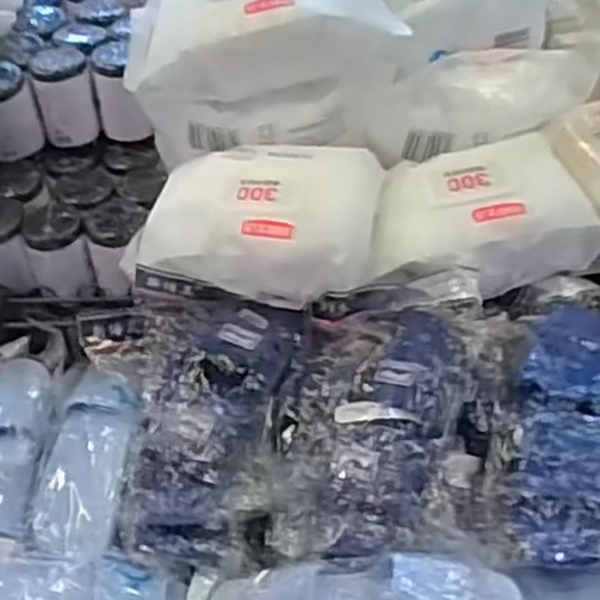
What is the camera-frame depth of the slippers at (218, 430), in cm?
94.3
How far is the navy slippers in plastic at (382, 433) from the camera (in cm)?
91.1
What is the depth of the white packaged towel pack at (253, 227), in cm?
103.1
